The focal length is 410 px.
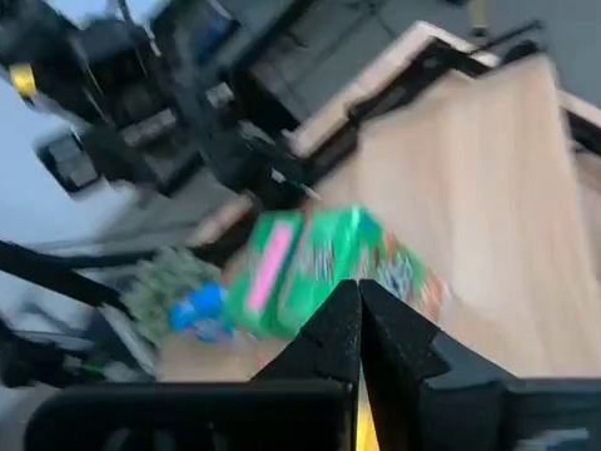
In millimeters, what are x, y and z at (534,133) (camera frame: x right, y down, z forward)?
(188, -74, 315)

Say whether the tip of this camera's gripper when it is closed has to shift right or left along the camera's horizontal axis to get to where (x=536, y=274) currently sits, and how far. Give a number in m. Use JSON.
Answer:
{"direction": "right", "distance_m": 0.141}

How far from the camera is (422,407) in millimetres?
56

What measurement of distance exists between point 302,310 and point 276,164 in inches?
21.31

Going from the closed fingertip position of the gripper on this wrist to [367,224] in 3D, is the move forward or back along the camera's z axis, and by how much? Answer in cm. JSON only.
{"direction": "forward", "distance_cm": 11.2}

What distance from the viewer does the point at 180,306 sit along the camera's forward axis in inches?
22.28

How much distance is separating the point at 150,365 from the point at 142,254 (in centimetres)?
20.9

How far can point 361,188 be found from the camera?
0.418 metres

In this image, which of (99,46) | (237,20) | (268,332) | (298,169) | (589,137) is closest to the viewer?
(268,332)

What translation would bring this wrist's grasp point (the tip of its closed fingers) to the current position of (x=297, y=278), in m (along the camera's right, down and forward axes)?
(-0.018, 0.010, 0.113)

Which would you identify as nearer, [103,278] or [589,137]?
[589,137]

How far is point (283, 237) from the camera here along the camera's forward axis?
252 millimetres

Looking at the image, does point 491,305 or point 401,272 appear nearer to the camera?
point 401,272

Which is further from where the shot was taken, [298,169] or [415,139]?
[298,169]

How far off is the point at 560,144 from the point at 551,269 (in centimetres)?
10.4

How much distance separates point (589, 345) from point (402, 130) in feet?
0.882

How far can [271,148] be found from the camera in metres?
0.797

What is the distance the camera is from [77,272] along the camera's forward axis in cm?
72.5

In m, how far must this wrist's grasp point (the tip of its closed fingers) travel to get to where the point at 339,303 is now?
0.023

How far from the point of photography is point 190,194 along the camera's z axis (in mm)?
1054

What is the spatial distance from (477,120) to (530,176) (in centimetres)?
8.5

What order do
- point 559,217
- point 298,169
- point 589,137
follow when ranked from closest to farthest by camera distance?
point 559,217
point 589,137
point 298,169

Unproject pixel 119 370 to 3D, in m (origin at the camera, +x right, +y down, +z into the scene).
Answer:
(-0.373, 0.300, 0.856)

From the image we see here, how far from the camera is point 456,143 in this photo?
36.4 cm

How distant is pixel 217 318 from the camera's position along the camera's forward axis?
0.562m

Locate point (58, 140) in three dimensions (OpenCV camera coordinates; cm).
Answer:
(-20.1, -7.0, 34.6)

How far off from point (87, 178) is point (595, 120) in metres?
0.523
